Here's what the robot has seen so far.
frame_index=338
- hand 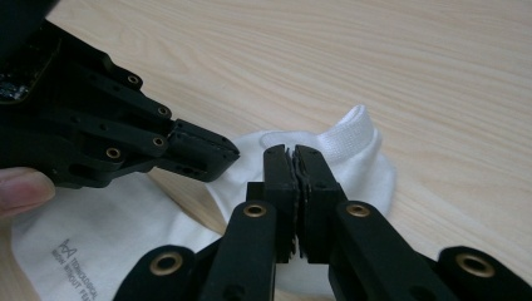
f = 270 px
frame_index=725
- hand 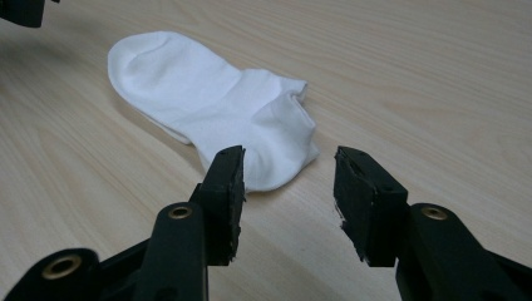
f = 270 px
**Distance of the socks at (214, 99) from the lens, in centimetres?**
20.1 cm.

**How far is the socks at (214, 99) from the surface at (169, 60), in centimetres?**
5.3 cm.

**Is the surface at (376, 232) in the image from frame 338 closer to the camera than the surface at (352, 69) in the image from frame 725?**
Yes.

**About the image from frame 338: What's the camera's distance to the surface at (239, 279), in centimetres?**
5.0 cm.

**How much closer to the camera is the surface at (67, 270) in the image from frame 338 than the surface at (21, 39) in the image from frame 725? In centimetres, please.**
11.5 cm.

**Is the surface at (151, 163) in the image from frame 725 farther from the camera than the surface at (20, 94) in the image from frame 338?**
Yes.

